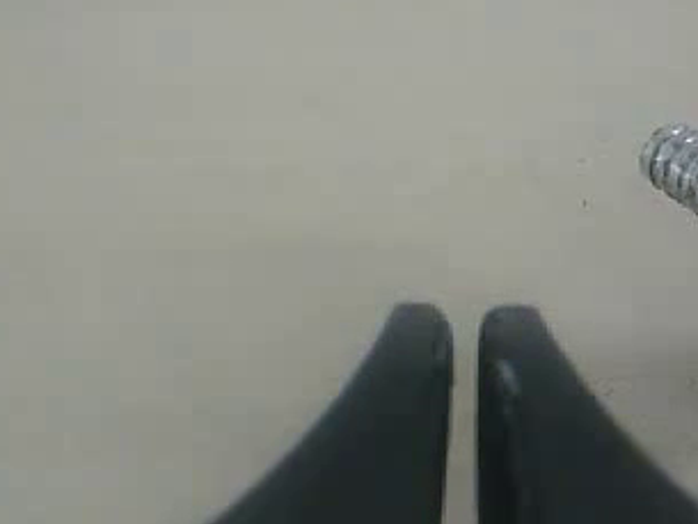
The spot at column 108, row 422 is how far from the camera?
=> 0.381 m, roughly.
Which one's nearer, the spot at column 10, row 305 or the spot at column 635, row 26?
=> It looks like the spot at column 10, row 305 is nearer.
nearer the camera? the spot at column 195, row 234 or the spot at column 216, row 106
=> The spot at column 195, row 234 is nearer.
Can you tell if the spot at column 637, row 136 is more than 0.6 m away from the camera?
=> No.
